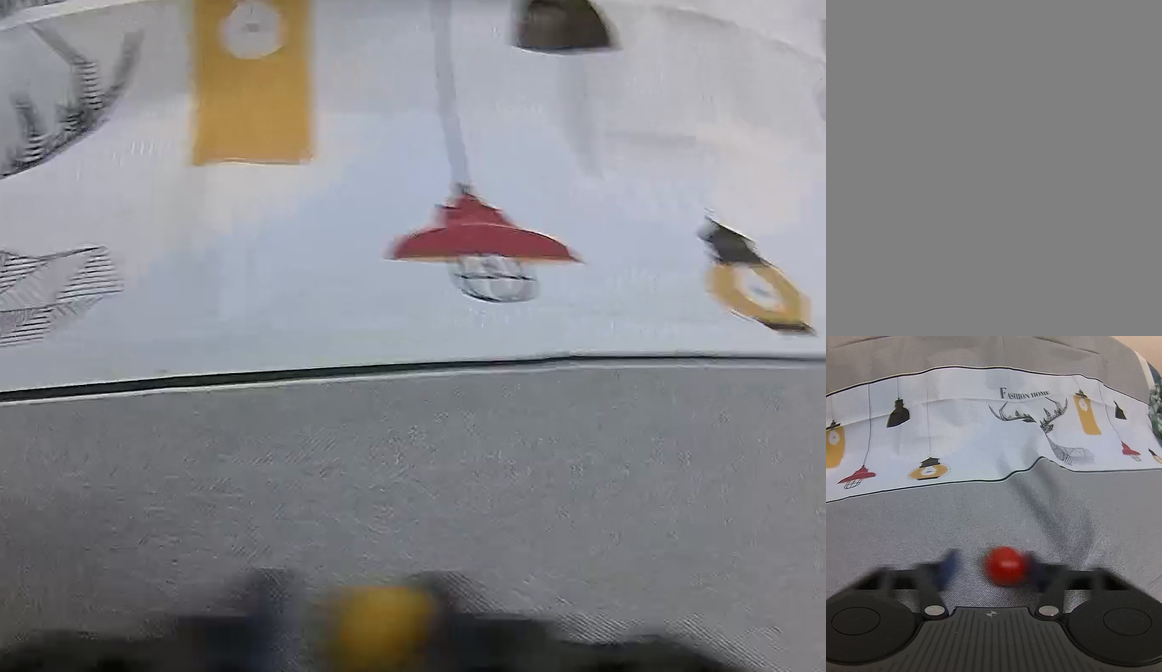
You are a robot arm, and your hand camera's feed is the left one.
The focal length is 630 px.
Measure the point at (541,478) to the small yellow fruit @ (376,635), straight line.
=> 7.3 centimeters
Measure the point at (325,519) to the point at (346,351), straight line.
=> 6.6 centimeters
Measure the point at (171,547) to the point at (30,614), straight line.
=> 4.7 centimeters
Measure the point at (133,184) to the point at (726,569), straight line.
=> 29.0 centimeters
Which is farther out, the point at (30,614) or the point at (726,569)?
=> the point at (726,569)
